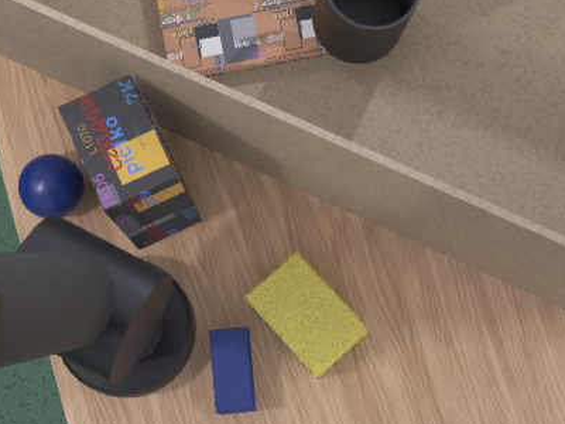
The distance between the lens and the block at (x=232, y=371) is 1109 mm.
Measured from the camera, the surface at (x=318, y=2) is 1124 mm away.
The distance of the surface at (x=112, y=395) from the sponge at (x=307, y=314) is about 175 mm.
The scene depth at the ball at (x=51, y=185) is 1127 mm.
Of the two, the box at (x=129, y=163) and the surface at (x=37, y=385), the farther is the surface at (x=37, y=385).
Between the surface at (x=93, y=95) and the surface at (x=13, y=144), the one closer to the camera is the surface at (x=93, y=95).
The sponge at (x=307, y=314) is at a depth of 1115 mm.
In this image, the depth of the surface at (x=112, y=395) is roughly 1112 mm.
